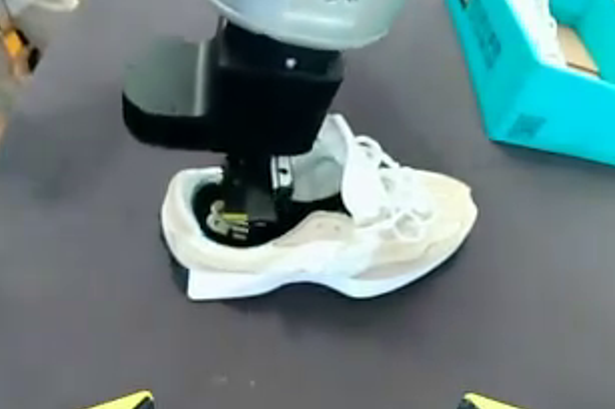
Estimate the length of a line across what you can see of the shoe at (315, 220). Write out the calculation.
Actual span ≈ 24.5 cm
Endpoints: (184, 270), (438, 174)
Span in pixels = √((438 − 184)² + (270 − 174)²) = 272 px
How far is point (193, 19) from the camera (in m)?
0.55
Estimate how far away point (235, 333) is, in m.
0.37
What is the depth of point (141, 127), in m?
0.20
